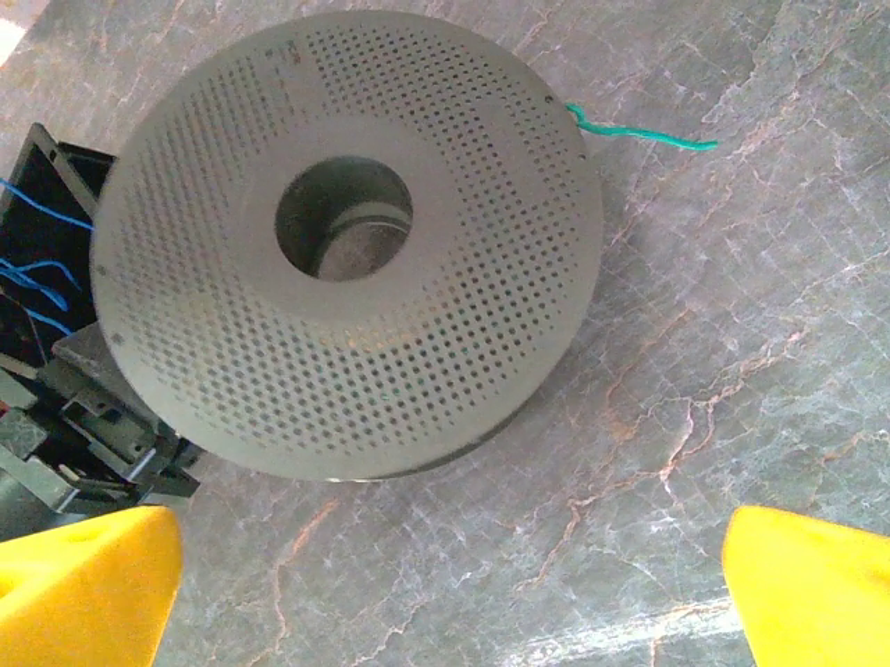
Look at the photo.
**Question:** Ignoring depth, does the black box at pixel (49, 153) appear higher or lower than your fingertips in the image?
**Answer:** higher

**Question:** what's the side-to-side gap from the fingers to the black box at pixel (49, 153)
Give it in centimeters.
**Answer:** left 26.1 cm

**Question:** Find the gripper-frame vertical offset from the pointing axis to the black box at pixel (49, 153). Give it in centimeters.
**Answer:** up 2.2 cm

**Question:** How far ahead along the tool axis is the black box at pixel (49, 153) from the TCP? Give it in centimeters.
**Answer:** 29.5 cm

